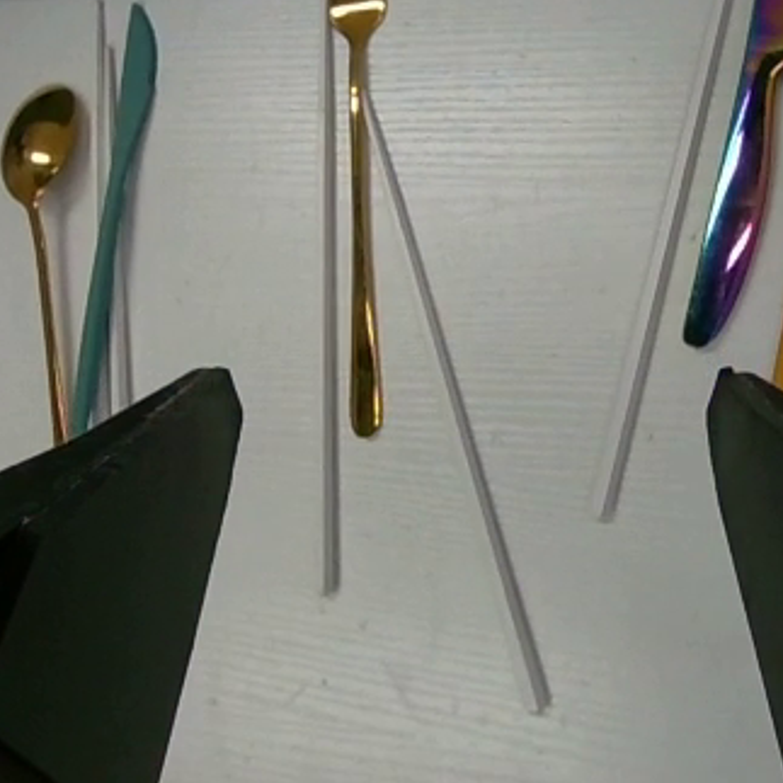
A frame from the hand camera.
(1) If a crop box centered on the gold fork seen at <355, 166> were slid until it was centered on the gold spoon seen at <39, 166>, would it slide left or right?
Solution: Left
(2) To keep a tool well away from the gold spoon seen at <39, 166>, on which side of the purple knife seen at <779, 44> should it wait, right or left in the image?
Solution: Right
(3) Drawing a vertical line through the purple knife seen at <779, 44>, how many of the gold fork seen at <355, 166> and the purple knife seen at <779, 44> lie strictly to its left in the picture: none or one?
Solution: One
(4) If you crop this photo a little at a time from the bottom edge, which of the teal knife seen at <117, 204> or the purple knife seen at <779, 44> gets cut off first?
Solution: The teal knife
